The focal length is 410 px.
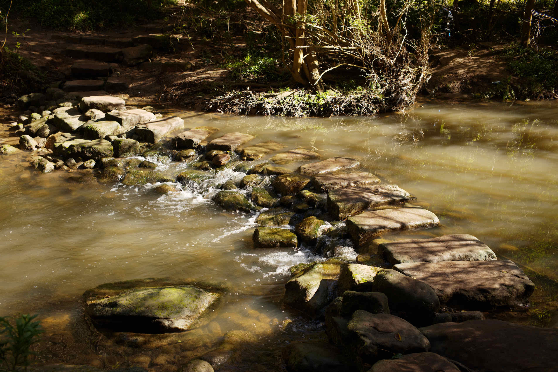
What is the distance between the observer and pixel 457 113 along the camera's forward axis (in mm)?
9094

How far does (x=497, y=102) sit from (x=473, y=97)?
1.97 feet

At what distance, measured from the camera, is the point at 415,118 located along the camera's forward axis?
29.3ft

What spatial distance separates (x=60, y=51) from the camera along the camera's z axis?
43.2ft

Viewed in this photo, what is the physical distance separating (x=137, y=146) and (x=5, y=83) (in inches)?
233

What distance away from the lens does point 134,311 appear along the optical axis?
312cm

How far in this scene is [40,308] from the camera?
11.4ft

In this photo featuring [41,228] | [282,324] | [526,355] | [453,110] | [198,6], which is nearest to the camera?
[526,355]

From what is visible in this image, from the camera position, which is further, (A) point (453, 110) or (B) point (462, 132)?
(A) point (453, 110)

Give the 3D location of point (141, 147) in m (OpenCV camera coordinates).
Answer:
(-2.63, -0.73, 7.78)

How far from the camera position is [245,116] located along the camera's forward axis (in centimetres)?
967

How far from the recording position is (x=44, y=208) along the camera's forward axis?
564 cm

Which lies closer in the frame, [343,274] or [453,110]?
[343,274]

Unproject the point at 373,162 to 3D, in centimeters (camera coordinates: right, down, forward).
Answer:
(148, -37, 636)

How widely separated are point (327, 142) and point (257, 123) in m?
2.13

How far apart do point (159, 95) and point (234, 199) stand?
6770mm

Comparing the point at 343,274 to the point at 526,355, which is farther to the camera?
the point at 343,274

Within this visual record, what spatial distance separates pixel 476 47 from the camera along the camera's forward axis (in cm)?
1237

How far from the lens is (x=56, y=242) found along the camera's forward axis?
473 cm

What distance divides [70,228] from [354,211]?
11.5ft

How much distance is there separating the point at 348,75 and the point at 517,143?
500 centimetres

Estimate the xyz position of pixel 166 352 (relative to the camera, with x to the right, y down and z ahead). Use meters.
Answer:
(-0.81, 1.20, 2.94)

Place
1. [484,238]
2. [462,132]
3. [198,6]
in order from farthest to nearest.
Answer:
[198,6], [462,132], [484,238]
